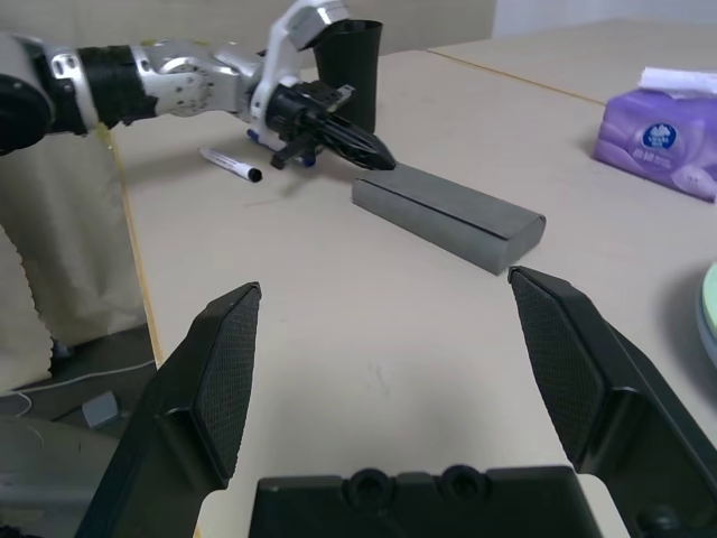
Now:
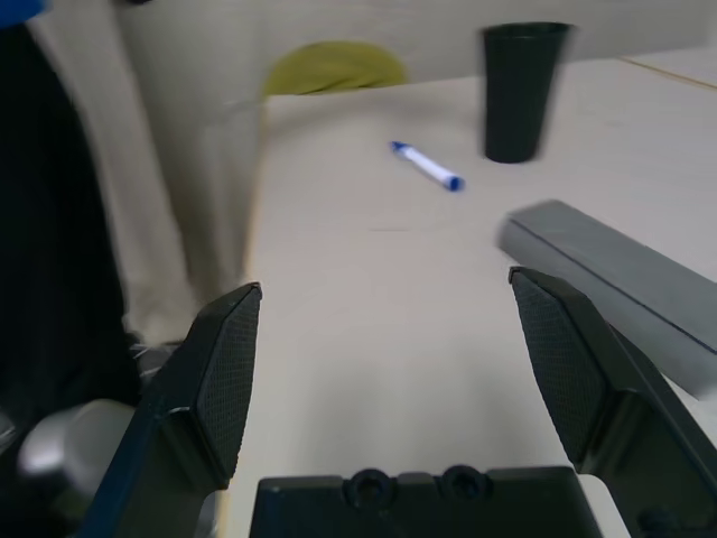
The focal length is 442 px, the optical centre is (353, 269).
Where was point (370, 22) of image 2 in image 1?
[200, 21]
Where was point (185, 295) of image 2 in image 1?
[36, 327]
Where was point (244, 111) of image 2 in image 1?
hidden
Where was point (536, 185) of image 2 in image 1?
hidden
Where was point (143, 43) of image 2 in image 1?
out of view
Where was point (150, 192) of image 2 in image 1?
out of view
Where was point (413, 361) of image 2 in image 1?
[303, 296]
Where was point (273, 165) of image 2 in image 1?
[133, 162]
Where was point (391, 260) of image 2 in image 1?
[268, 226]
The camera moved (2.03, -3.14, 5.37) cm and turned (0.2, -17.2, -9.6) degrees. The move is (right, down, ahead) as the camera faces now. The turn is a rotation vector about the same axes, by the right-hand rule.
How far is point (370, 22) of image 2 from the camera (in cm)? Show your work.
Match in image 1: (200, 21)
Lens distortion: small
Corrected for the turn = (200, 21) rotated by (-0.2, 17.2, 9.6) degrees = (379, 23)
Parallax in x = 379 - 370 = 9 px, too small to triangulate
Depth by eye ≈ 101.4 cm
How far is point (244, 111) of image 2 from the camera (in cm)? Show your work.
Match in image 1: hidden, so can't triangulate
Depth by eye ≈ 107.4 cm
